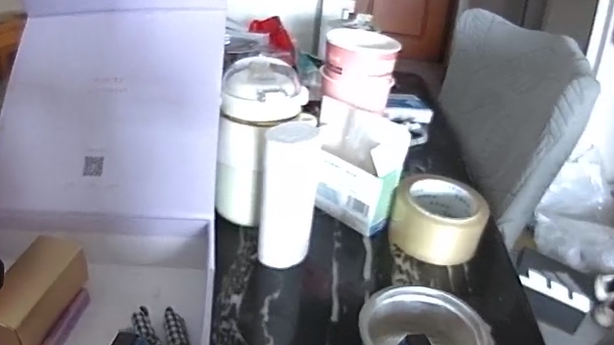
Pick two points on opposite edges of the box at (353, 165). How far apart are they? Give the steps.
Actual size: about 11.9 cm
Opposite edges: (338, 218), (369, 112)
Apparent size = sqrt((369 - 338)^2 + (218 - 112)^2) = 110 px
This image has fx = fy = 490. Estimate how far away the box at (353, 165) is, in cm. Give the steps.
Distance = focal length * actual size / apparent size = 490 * 11.9 / 110 = 53.0 cm
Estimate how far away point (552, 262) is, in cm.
147.0
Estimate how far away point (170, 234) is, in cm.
42.2
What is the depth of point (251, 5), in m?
0.974
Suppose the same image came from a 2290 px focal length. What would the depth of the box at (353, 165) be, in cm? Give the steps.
Distance = focal length * actual size / apparent size = 2290 * 11.9 / 110 = 247.7 cm
